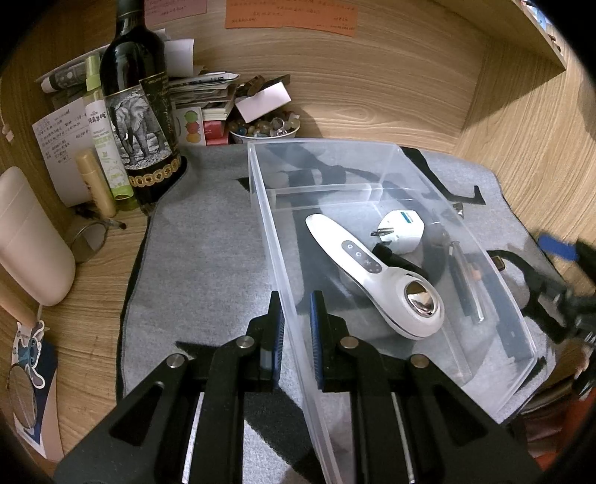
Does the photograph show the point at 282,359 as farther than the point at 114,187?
No

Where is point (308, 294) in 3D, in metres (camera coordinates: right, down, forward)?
(0.009, 0.044, 0.186)

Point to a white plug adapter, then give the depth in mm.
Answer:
[404, 231], 196 mm

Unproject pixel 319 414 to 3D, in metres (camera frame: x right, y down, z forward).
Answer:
(0.008, 0.069, 0.071)

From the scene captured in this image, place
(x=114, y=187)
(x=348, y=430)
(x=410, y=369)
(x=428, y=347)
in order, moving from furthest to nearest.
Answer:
(x=114, y=187) → (x=428, y=347) → (x=348, y=430) → (x=410, y=369)

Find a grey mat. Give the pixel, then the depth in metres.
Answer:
(201, 253), 0.202 metres

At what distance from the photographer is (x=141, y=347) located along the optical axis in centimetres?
13.7

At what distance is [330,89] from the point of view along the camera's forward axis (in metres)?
0.334

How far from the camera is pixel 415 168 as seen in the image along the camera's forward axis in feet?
0.654

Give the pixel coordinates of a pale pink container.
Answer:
(30, 242)

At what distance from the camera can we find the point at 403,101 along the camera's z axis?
1.177 ft

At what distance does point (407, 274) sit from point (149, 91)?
0.271 m

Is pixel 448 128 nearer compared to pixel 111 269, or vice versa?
pixel 111 269

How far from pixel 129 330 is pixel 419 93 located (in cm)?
57.5

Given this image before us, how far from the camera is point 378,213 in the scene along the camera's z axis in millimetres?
259

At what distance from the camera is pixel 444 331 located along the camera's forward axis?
16.7cm

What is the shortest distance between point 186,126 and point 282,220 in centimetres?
17.7

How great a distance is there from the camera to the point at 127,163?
17.6 cm

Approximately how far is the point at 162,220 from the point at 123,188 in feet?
0.303

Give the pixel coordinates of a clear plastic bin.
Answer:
[268, 231]

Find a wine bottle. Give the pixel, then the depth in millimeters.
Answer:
(138, 112), 144 millimeters

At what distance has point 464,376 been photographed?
13.7 cm

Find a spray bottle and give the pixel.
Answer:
[106, 138]
